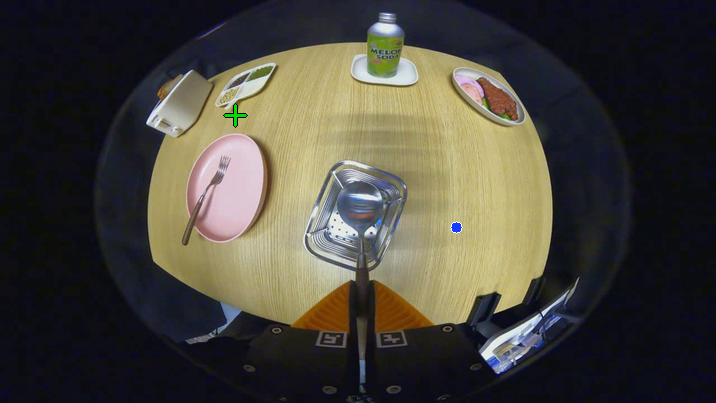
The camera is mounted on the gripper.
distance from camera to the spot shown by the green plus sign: 280 millimetres
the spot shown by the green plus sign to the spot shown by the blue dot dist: 506 millimetres
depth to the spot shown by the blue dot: 253 millimetres
